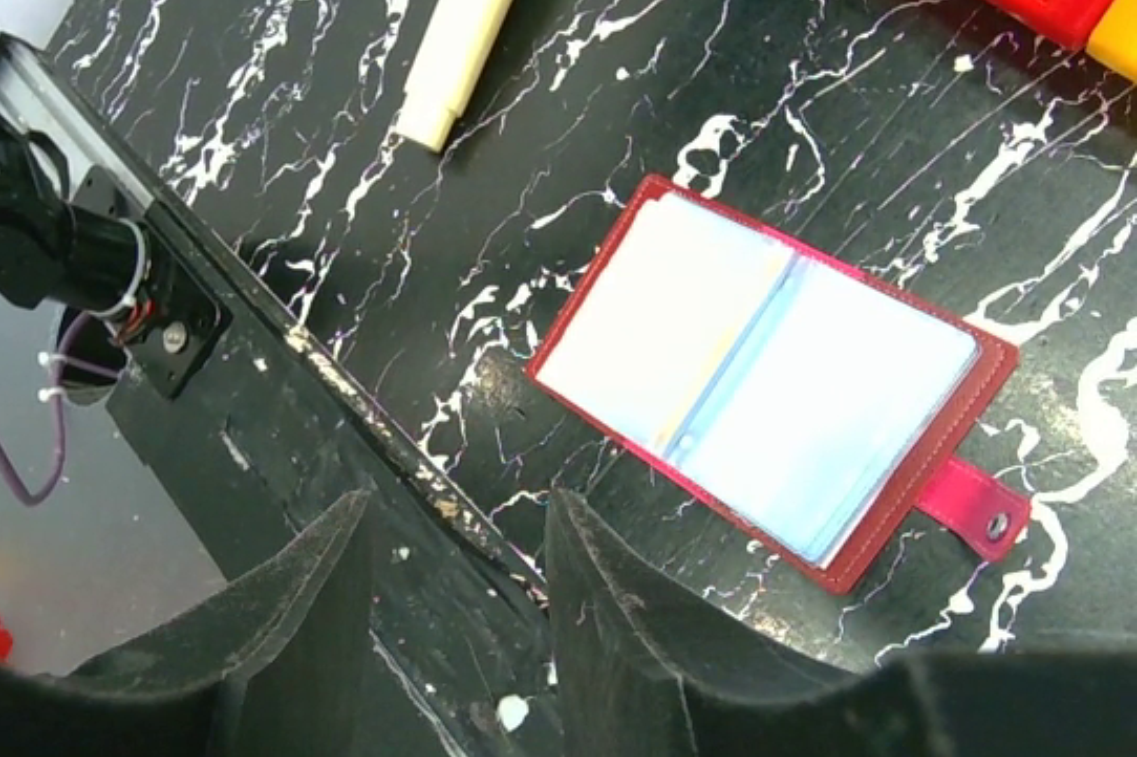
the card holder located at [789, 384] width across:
10 cm
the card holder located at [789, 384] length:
19 cm
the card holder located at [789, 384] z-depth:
31 cm
